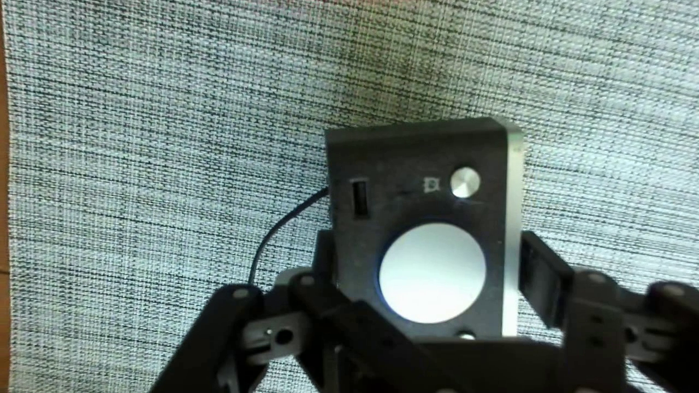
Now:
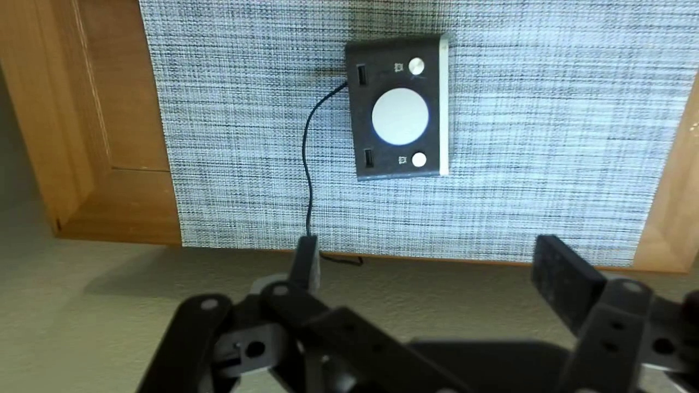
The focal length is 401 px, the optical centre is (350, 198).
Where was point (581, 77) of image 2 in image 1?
[656, 227]
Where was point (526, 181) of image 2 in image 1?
hidden
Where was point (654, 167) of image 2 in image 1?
out of view
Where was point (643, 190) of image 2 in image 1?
out of view
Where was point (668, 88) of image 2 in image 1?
out of view
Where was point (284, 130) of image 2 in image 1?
[214, 239]
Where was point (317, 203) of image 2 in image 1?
hidden
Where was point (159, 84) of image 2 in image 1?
[16, 137]
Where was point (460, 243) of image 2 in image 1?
out of view
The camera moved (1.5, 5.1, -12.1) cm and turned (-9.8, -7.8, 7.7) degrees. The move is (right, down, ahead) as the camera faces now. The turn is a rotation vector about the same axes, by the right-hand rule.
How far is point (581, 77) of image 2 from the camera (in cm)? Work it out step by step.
Match in image 1: (656, 227)
Lens distortion: small
Without the rotation = (656, 227) rotated by (9.8, 7.8, -7.7) degrees = (754, 106)
Shift in x = 754 - 581 = 173 px
Pixels from centre = 754 - 350 = 404 px
Depth = (focal length * move right - pixels from centre * move ahead) / shift = (401 * 1.5 - 404 * (-12.1)) / 173 = (601.5 - (-4888.4)) / 173 = 5489.9 / 173 = 31.7 cm
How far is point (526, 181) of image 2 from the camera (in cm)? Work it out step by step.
Match in image 1: hidden, so can't triangulate
Depth ≈ 35.9 cm
